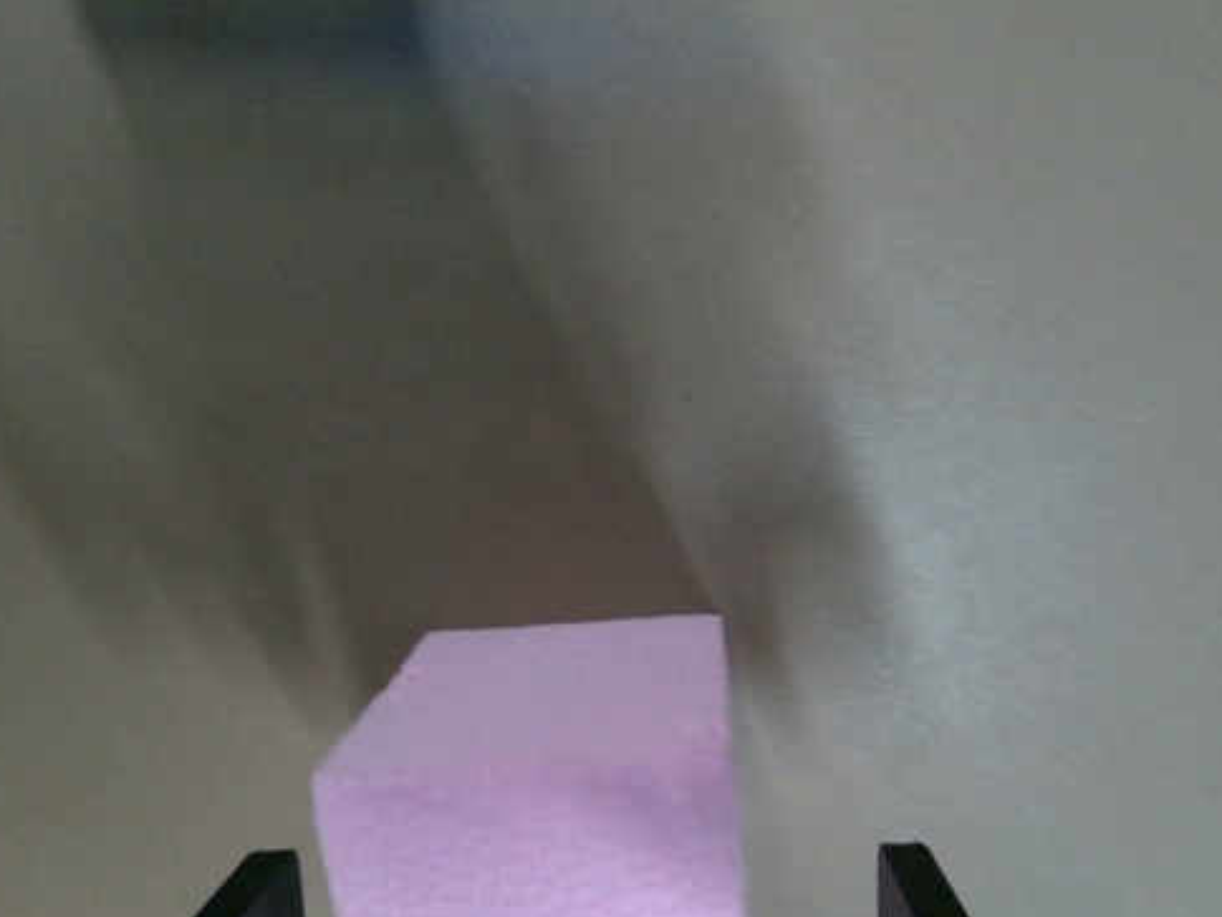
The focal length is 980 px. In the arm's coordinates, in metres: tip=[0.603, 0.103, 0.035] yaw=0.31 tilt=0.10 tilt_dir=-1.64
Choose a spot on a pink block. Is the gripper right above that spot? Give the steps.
Pink block: at (526, 807)
Going straight down, the gripper lands at: (592, 862)
Offset right in the image ≈ -0.007 m
Offset up in the image ≈ 0.024 m
Image right, in the arm's axes = (cos(yaw), sin(yaw)) = (cos(0.31), sin(0.31)) = (0.952, 0.305)
Image up, in the arm's axes = (-sin(yaw), cos(yaw)) = (-0.305, 0.952)
Move = offset right × image right + offset up × image up = -0.007 × (0.952, 0.305) + 0.024 × (-0.305, 0.952) = (-0.014, 0.021) m
Target = tip + move = (0.603, 0.103) + (-0.014, 0.021) = (0.589, 0.124) m
Length of the move = √((-0.014)² + 0.021²) = 0.025 m
Lined up (within 0.02 m)? 0.025 ≥ 0.02, so no
